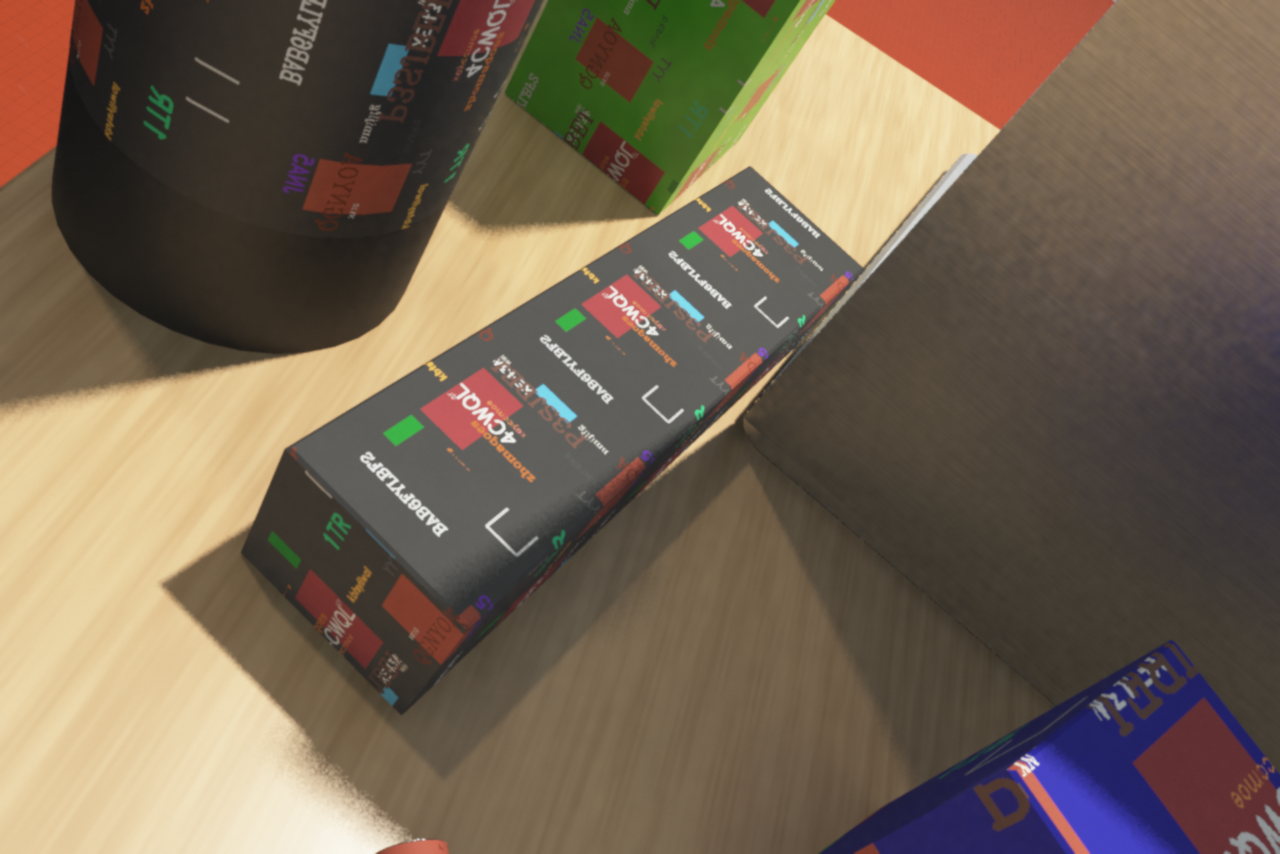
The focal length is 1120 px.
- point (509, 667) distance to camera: 24.4 cm
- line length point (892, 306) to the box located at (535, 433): 8.7 cm
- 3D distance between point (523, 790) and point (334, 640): 4.9 cm
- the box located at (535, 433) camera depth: 23.4 cm
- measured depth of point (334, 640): 22.6 cm
